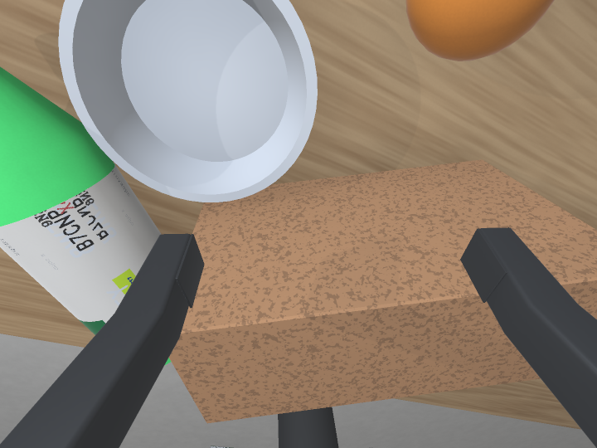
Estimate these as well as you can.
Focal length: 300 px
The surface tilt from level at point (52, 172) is 50 deg.
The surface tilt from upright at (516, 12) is 67 deg.
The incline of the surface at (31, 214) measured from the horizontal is 21 deg.
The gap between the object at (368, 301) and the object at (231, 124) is 0.3 in.
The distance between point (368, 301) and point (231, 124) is 4.8 in.
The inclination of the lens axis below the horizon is 56 deg.
